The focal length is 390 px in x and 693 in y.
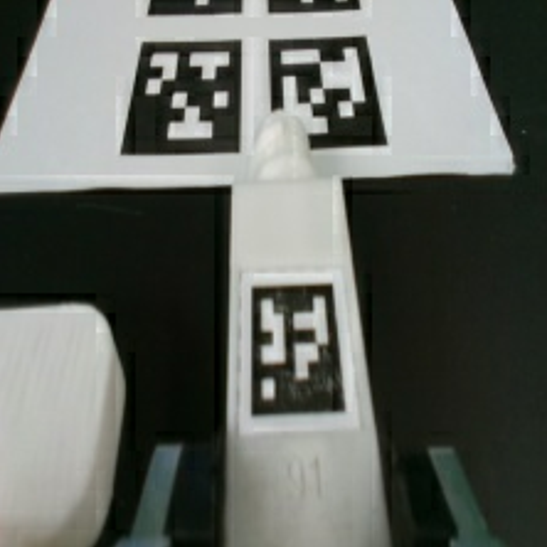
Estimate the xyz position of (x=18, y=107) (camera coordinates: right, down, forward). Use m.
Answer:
(-0.109, -0.040, 0.168)

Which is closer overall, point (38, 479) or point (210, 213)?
point (38, 479)

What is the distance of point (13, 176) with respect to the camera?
0.497ft

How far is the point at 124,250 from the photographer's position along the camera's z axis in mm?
138

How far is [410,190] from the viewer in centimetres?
15.2

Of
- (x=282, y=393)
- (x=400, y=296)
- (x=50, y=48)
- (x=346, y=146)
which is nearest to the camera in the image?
(x=282, y=393)

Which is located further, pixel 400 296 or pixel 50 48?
pixel 50 48

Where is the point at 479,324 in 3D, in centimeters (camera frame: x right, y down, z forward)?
(6.8, 0.9, 12.8)

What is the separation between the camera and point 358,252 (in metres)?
0.14

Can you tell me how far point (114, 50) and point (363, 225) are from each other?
127 mm

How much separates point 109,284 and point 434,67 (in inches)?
6.00

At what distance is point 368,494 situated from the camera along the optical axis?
65 mm

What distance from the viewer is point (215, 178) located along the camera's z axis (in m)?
0.15

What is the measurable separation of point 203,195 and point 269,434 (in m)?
0.09

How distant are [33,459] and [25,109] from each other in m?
0.12

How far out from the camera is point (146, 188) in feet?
0.49

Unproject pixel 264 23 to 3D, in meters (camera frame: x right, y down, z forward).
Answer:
(-0.004, -0.071, 0.196)

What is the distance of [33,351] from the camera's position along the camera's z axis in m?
0.10

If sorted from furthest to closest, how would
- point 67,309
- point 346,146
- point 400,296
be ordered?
point 346,146 > point 400,296 > point 67,309

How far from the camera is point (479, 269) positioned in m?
0.14

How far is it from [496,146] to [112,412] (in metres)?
0.16

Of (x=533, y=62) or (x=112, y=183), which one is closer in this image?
(x=112, y=183)

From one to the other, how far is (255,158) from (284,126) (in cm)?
1.1
